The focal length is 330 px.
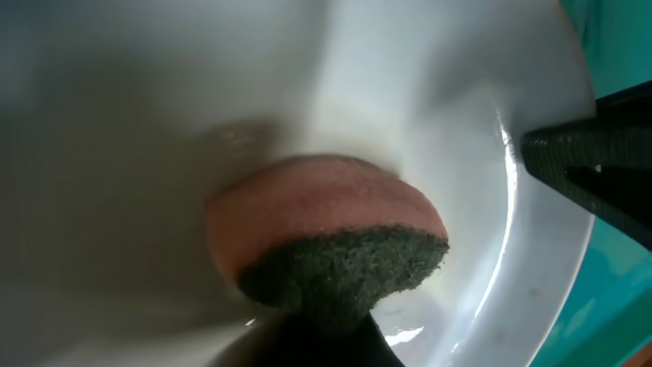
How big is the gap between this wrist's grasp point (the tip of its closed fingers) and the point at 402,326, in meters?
0.041

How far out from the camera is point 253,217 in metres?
0.075

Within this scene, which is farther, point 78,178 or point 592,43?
point 592,43

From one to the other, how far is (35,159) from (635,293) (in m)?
0.281

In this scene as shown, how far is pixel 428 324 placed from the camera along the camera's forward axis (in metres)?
0.125

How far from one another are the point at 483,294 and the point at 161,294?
0.114 m

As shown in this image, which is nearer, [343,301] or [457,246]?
[343,301]

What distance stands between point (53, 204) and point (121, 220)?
0.50 inches

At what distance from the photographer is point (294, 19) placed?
71 mm

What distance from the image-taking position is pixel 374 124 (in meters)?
0.089

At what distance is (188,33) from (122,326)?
0.232 ft

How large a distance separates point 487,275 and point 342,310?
0.256 feet

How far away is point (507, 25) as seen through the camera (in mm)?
83

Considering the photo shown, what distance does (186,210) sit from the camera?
7.8 centimetres

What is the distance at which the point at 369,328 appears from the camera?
0.068 metres

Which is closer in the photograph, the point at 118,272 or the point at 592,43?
the point at 118,272

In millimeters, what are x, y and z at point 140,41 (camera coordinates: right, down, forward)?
(-36, -28, 63)

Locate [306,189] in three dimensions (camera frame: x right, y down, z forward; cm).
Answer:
(-0.5, 0.1, 7.6)

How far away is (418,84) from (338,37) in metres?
0.026

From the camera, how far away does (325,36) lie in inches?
2.97

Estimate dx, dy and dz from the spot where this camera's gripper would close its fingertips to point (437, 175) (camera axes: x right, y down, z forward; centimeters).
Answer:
(3.5, -3.6, 0.6)

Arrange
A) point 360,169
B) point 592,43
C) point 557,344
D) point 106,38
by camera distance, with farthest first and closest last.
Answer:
point 557,344
point 592,43
point 360,169
point 106,38

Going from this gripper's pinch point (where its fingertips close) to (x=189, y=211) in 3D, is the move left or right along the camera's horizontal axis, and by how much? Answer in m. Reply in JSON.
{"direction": "left", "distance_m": 0.031}

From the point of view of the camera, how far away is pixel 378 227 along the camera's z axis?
72 millimetres

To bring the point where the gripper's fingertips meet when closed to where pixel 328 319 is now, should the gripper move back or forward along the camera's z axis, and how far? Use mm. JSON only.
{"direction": "back", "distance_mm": 23}

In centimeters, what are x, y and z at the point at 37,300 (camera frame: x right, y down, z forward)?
(-6.4, 2.5, 7.2)

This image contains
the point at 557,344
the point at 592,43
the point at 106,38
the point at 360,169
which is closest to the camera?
the point at 106,38
